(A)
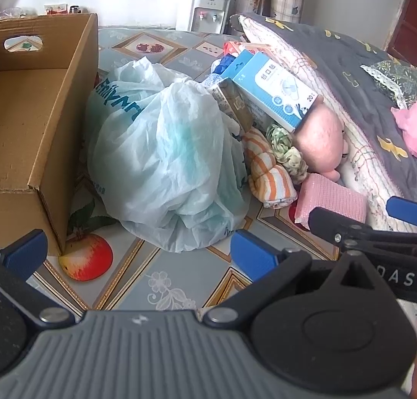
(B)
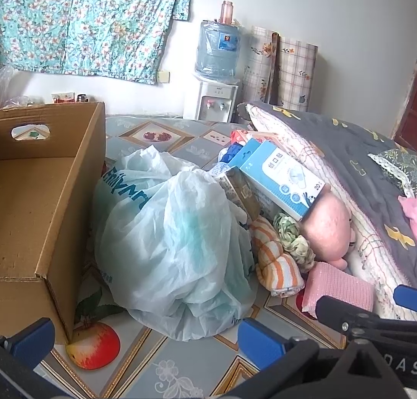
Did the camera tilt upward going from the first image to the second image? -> yes
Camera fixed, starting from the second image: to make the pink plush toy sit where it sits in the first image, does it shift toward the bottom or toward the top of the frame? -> toward the top
